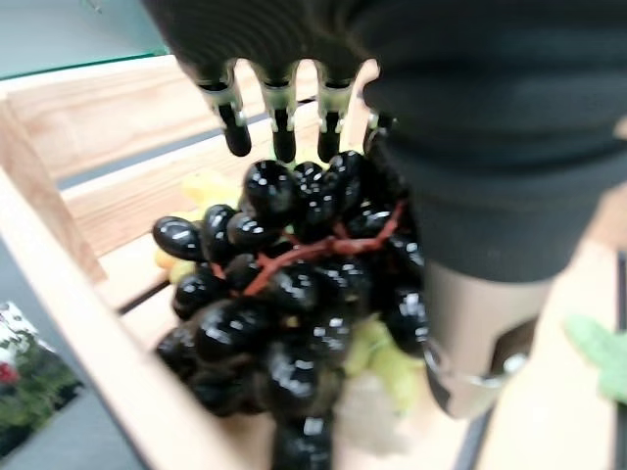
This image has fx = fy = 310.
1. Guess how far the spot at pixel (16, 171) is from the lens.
17.4 centimeters
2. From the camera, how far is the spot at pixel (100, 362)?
9.4 centimeters
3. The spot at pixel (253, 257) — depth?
13.6 centimeters
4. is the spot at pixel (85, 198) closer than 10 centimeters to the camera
no
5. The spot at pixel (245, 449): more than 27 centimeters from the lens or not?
no
